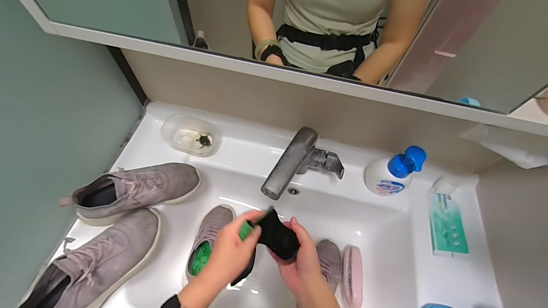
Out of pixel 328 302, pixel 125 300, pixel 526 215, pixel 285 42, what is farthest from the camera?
pixel 285 42

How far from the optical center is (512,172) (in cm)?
49.8

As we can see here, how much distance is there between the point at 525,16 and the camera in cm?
45.2

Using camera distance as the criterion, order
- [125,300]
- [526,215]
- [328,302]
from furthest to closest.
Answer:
[526,215] > [125,300] > [328,302]

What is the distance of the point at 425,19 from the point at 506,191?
124.6 centimetres

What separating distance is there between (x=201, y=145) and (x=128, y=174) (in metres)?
0.18

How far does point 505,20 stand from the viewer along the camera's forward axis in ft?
1.69

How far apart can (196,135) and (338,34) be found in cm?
44.8

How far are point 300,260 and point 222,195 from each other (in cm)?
34.4

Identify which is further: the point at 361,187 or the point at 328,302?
the point at 361,187

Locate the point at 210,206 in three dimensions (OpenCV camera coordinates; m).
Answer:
(-0.170, 0.140, 0.632)

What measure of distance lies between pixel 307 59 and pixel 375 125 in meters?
0.28

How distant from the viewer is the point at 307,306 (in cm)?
34.2

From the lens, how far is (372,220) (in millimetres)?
581

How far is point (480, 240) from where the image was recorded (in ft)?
1.61

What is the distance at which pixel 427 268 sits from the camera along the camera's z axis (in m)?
0.48

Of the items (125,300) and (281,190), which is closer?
(281,190)

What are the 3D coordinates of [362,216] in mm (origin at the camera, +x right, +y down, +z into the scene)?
(225, 159, 598)

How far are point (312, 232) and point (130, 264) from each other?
431mm

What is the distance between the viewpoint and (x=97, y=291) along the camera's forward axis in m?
0.38

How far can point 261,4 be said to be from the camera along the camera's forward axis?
610mm

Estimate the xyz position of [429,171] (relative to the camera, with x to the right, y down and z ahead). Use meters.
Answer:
(0.373, 0.042, 0.568)

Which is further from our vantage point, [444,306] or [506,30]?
[506,30]
